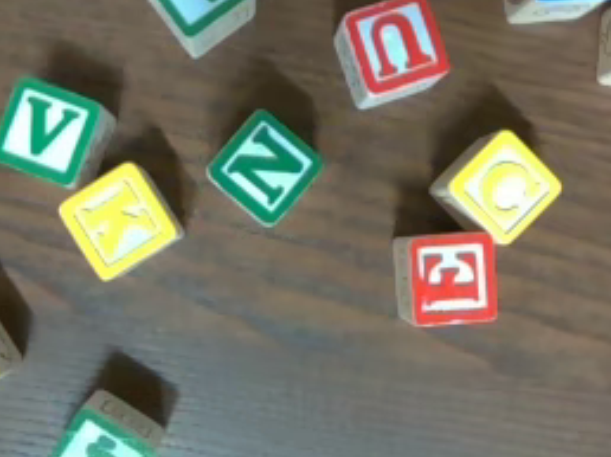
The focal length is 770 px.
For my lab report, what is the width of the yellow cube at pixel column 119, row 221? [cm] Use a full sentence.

The width of the yellow cube at pixel column 119, row 221 is 3.2 cm.

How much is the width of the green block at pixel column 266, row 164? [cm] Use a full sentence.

The green block at pixel column 266, row 164 measures 3.0 cm across.

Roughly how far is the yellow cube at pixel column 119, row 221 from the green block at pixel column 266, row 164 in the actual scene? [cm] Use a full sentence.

The distance from the yellow cube at pixel column 119, row 221 to the green block at pixel column 266, row 164 is 5.3 cm.

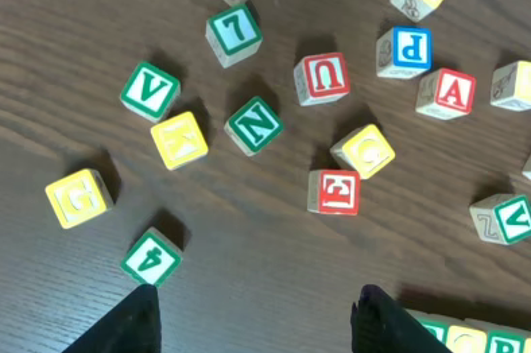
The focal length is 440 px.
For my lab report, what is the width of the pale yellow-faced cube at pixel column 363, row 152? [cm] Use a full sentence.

The width of the pale yellow-faced cube at pixel column 363, row 152 is 3.5 cm.

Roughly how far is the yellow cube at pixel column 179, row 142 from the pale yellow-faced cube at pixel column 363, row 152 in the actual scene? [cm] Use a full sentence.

The distance from the yellow cube at pixel column 179, row 142 to the pale yellow-faced cube at pixel column 363, row 152 is 12.8 cm.

